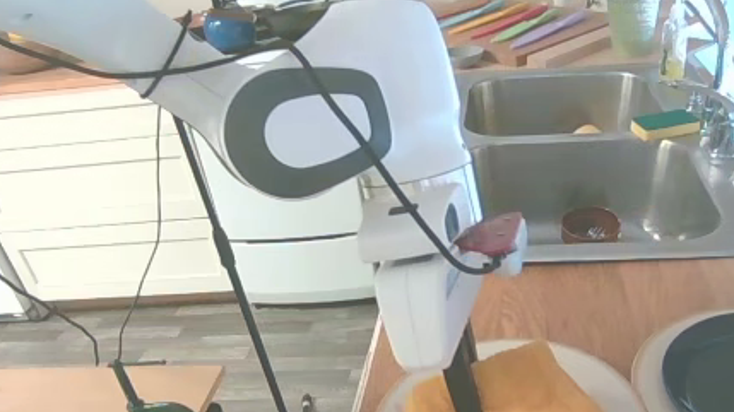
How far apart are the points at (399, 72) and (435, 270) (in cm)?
14.0
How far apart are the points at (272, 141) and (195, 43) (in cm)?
15.0
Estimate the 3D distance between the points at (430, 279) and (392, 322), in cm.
4.0
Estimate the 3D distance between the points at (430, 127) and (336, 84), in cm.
7.6
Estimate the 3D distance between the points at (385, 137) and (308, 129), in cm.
5.3
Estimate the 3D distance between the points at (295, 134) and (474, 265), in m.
0.217
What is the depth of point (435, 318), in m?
0.452
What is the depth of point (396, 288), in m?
0.456
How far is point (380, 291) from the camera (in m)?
0.459
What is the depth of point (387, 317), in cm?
45.9
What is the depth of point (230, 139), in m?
0.437
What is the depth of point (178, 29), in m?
0.511
